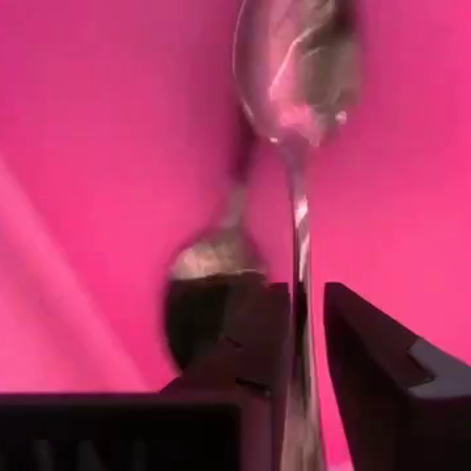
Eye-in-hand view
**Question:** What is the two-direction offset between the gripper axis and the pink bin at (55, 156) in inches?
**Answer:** left 3.3, then up 1.2

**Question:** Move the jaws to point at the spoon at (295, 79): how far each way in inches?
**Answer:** left 0.2, then up 2.2

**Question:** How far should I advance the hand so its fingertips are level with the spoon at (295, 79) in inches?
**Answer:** 1.0

